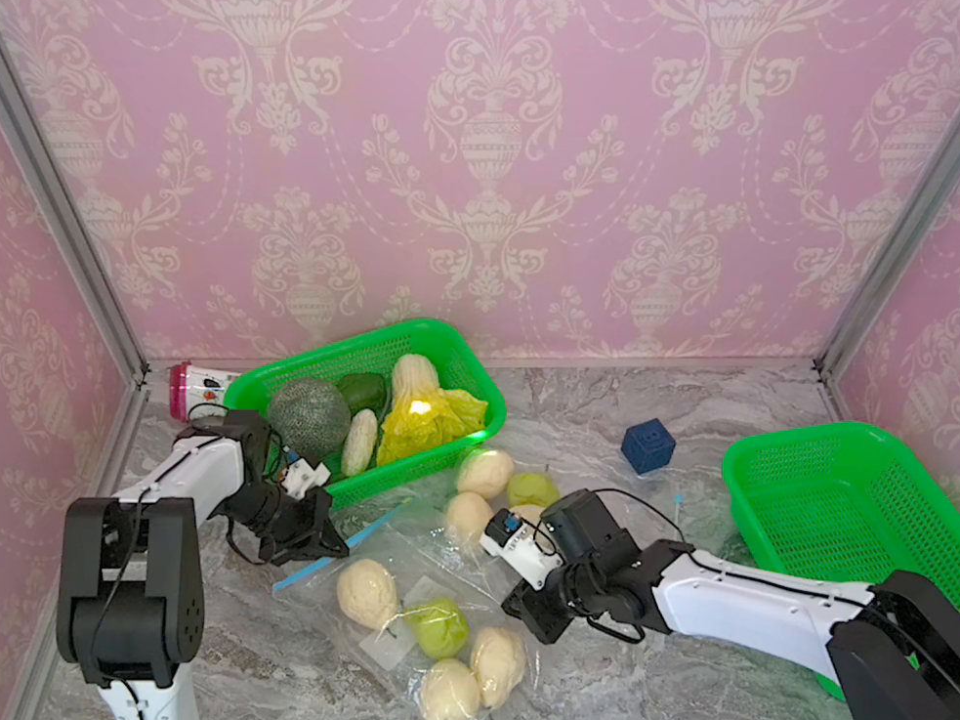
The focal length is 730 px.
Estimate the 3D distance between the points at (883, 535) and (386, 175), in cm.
84.5
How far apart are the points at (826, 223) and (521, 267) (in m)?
0.44
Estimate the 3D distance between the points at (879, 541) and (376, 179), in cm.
85.3
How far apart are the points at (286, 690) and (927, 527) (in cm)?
85.2
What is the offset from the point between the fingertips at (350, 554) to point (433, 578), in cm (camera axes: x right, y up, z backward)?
10.8, -2.8, 1.7
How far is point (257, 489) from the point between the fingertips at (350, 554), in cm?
17.2
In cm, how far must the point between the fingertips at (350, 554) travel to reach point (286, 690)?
18.0
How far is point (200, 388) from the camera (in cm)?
110.0
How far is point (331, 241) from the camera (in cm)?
107.2
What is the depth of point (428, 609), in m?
0.87
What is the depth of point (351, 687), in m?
0.89
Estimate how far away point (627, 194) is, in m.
1.01
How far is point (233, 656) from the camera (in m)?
0.91
